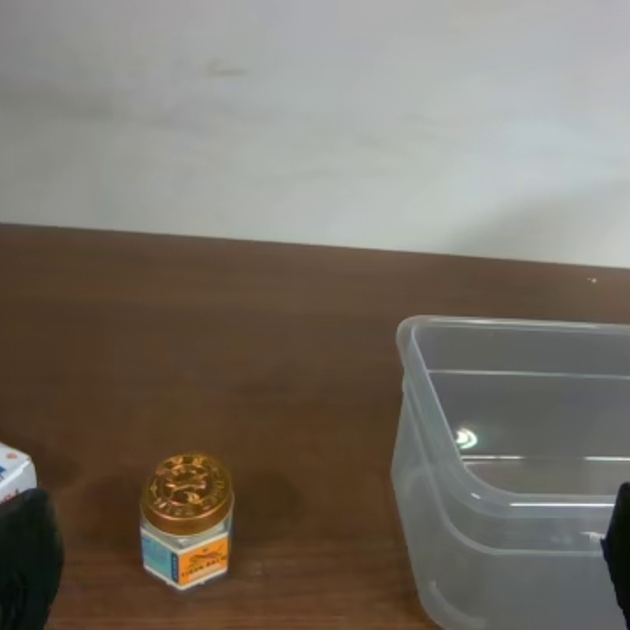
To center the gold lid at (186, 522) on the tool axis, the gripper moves 6 cm left and 11 cm down.
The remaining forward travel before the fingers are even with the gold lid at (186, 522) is 10 cm.
